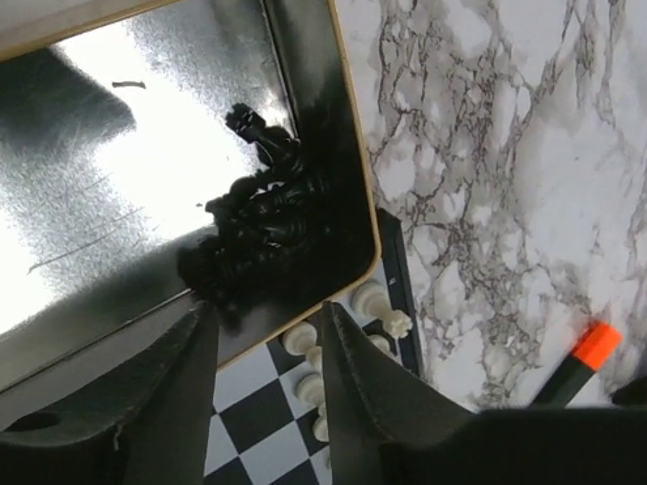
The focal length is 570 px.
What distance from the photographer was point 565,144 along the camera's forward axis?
32.3cm

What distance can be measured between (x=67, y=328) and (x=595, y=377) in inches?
16.49

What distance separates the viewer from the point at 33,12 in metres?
0.164

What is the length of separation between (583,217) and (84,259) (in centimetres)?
29.9

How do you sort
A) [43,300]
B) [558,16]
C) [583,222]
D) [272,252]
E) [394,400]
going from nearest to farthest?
1. [394,400]
2. [43,300]
3. [272,252]
4. [558,16]
5. [583,222]

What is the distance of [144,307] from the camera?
0.223 meters

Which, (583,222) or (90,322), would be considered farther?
(583,222)

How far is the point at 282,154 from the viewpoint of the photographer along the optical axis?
217 millimetres

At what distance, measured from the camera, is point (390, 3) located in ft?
0.745

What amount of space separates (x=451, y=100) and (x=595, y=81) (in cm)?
10.4

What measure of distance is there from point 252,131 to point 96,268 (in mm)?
78

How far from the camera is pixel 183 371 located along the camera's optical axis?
0.094 meters

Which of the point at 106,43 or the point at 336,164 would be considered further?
the point at 336,164

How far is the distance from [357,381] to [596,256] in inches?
13.89

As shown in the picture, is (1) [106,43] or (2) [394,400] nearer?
(2) [394,400]

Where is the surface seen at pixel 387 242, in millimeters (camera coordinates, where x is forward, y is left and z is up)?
(259, -28, 0)

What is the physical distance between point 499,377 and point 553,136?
0.552 feet

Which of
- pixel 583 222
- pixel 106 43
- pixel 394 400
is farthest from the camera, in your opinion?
pixel 583 222

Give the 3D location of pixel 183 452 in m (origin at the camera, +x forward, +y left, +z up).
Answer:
(0.094, 0.024, -0.035)

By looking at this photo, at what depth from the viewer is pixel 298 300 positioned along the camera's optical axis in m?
0.211

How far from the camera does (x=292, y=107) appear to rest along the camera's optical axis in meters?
0.220

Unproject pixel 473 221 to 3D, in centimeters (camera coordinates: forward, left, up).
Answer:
(31.0, -8.0, 1.1)

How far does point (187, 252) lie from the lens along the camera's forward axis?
22.4cm
